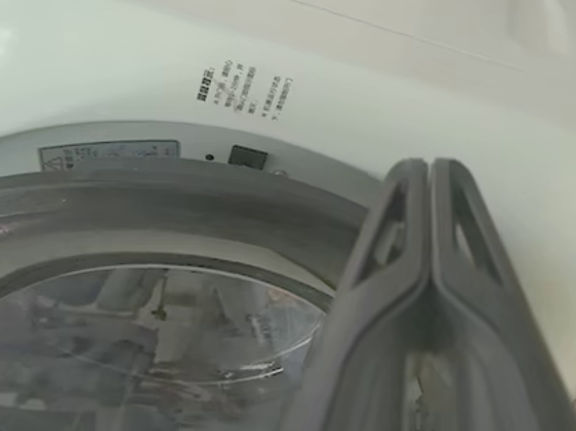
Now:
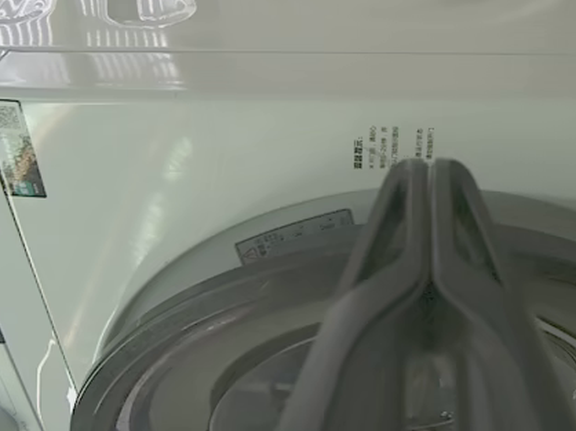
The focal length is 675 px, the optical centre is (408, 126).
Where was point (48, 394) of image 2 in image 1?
out of view
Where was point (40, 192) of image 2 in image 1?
out of view
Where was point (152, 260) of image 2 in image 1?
out of view
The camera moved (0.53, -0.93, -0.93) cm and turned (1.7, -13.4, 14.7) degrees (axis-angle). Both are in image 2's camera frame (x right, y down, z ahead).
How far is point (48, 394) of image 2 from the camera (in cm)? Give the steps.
In image 1: out of view, so can't triangulate
Estimated depth ≈ 48.7 cm
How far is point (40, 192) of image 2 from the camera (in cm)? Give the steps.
In image 1: out of view, so can't triangulate
Estimated depth ≈ 40.0 cm
